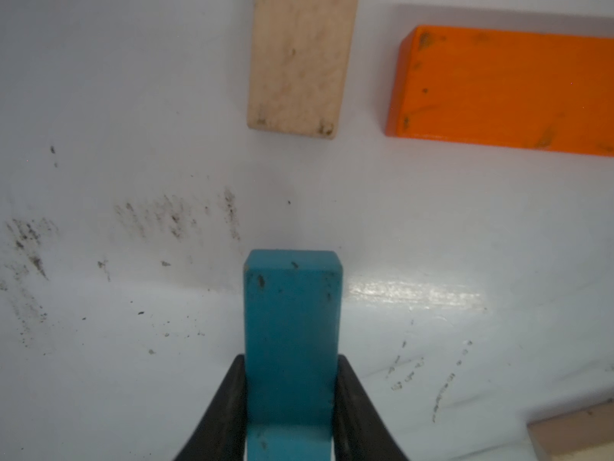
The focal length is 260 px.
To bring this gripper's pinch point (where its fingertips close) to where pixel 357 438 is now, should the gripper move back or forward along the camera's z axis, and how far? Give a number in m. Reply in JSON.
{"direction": "back", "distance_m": 0.032}

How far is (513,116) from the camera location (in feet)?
0.265

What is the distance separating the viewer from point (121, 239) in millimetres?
109

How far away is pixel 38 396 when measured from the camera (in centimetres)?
14.0

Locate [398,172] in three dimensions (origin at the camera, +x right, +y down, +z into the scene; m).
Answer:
(0.034, -0.021, 0.099)

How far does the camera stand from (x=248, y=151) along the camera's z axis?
0.097 metres

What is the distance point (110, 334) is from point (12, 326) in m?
0.053

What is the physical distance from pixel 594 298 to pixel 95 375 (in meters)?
0.238

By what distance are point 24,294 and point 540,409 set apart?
25.7cm

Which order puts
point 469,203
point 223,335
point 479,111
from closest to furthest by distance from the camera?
point 479,111 < point 469,203 < point 223,335

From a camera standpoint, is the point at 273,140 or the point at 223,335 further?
the point at 223,335

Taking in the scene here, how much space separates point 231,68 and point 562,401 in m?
0.200

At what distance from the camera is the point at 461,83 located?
0.256ft

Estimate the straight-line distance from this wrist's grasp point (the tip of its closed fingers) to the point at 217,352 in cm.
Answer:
5.1

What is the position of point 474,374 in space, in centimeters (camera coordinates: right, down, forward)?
(7.8, 6.3, 12.8)

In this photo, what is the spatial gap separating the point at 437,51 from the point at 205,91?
76 millimetres

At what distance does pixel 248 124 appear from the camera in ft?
0.265

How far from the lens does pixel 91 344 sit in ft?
0.419

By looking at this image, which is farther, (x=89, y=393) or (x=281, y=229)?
(x=89, y=393)

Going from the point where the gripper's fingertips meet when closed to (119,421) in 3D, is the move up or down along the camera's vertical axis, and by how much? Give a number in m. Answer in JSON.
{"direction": "down", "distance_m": 0.055}

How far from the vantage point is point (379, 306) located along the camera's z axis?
0.118 metres

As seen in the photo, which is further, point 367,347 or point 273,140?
point 367,347

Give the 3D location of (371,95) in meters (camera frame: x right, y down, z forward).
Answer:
(0.022, -0.044, 0.091)

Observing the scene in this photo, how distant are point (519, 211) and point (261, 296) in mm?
101

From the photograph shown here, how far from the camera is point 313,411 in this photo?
0.270 feet

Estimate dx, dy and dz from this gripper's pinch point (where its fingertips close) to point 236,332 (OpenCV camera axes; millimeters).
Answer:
(-28, -3, 27)

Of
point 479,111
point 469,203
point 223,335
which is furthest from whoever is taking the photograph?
point 223,335
